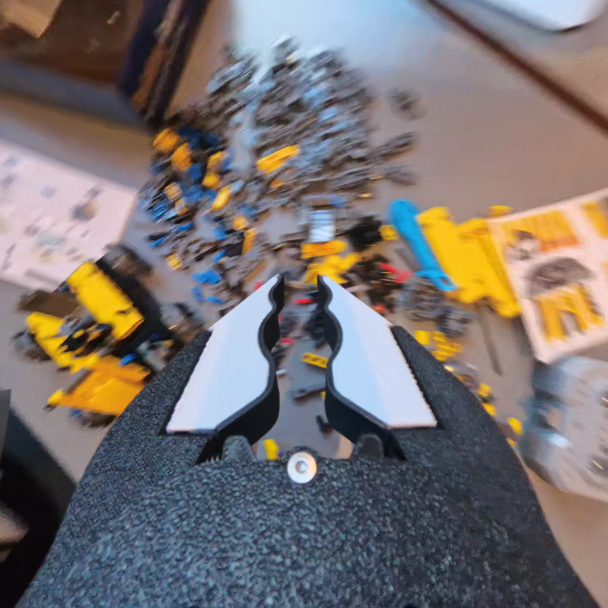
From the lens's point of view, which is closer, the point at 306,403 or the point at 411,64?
the point at 306,403

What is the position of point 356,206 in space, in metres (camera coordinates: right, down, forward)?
(0.052, -0.096, 0.253)

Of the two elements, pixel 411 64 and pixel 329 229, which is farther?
pixel 411 64

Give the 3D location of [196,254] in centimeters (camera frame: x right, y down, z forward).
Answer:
(-10.8, -5.0, 25.7)

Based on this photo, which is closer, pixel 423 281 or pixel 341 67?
pixel 423 281

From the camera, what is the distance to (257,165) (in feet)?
0.842

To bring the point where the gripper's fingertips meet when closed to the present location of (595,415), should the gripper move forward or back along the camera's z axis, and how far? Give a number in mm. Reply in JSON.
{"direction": "forward", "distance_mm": 37}

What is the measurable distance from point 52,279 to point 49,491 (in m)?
0.287

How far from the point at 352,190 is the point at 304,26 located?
19.2 cm

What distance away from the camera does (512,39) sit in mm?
257

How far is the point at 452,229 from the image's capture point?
228 millimetres

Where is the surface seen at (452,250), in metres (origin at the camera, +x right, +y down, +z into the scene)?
(0.132, -0.048, 0.227)

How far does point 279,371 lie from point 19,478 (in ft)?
1.246

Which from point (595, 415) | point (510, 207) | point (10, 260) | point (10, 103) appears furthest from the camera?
point (10, 103)

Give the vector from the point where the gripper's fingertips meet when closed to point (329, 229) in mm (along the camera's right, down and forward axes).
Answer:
(24, -56, 85)

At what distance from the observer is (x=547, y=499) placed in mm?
218

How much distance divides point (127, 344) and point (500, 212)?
0.345 meters

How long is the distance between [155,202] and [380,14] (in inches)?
12.06

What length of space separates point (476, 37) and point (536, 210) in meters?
0.191

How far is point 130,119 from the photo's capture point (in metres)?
0.251

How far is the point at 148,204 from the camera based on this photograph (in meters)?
0.264

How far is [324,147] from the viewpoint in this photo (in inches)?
9.80

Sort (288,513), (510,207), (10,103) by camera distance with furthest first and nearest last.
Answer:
(10,103), (510,207), (288,513)

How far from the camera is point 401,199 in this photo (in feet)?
0.823

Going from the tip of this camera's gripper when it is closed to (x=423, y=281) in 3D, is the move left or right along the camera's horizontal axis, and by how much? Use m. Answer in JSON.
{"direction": "right", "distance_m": 0.109}

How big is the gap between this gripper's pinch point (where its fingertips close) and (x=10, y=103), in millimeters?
415

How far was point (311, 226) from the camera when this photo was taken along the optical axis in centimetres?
24.2
